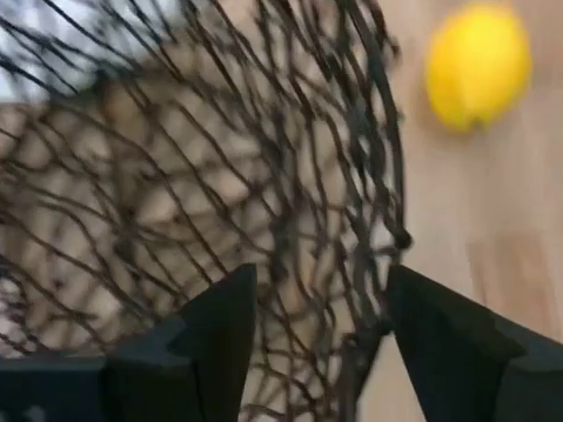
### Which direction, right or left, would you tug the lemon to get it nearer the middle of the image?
Left

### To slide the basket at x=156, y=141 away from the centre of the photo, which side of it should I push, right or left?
Right

